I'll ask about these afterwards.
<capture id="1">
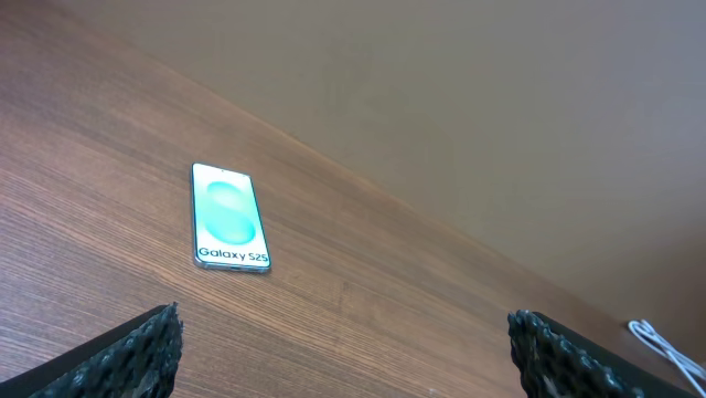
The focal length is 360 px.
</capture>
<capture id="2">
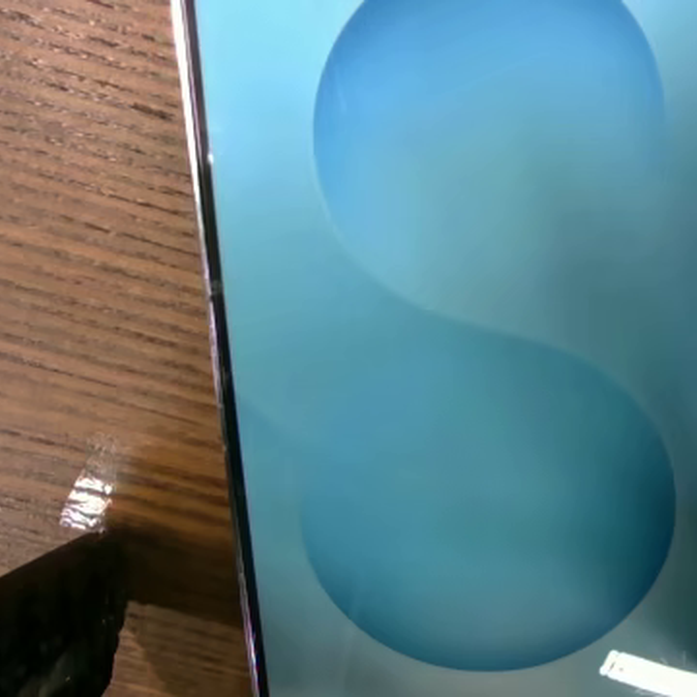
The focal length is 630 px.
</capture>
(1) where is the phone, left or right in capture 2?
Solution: right
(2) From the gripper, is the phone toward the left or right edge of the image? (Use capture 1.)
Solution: left
